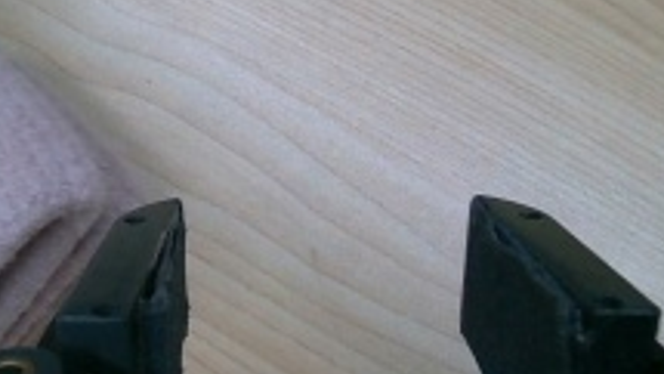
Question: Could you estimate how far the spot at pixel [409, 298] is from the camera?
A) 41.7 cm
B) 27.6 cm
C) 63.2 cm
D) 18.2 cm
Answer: D

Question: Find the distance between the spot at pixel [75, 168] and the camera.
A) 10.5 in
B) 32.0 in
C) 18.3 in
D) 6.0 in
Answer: D

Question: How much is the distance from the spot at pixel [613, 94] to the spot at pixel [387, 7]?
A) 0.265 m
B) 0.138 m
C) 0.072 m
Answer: C

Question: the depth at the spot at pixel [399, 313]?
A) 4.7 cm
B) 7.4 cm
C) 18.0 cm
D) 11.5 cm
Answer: C

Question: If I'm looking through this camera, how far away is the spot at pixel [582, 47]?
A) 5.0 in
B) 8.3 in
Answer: B

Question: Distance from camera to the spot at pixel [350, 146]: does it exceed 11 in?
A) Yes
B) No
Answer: B

